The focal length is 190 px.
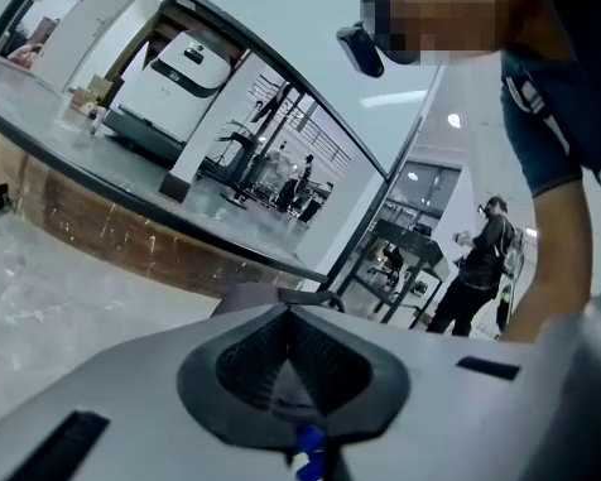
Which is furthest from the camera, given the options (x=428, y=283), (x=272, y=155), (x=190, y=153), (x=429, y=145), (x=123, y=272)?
(x=429, y=145)

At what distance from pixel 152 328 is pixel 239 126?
3.125 m

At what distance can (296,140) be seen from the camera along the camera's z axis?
3.653m

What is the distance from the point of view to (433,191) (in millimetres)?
4967

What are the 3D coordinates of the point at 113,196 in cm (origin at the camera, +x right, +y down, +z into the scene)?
(-37.7, -7.6, 27.7)

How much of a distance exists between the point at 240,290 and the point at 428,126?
6364mm

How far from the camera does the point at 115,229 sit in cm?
51.8

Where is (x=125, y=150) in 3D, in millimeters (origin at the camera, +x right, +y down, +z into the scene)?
(-1154, -556, 877)

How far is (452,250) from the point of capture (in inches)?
163.94

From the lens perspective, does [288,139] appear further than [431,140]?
No

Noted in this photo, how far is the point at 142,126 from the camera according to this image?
36.46 inches

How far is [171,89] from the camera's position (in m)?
0.917

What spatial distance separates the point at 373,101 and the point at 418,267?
3.564 ft

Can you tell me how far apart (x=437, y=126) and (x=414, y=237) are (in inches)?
203.27

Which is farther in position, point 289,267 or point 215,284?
point 215,284

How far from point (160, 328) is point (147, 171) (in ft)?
2.854

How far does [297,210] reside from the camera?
3732 mm

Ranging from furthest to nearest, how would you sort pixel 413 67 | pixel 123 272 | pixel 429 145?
1. pixel 429 145
2. pixel 123 272
3. pixel 413 67

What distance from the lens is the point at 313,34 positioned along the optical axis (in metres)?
0.307

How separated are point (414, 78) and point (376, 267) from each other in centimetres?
292.2

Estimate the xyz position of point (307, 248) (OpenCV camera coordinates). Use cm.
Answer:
(4.3, 4.8, 118.9)

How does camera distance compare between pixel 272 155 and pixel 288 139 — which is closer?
pixel 272 155

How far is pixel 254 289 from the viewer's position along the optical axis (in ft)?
1.138
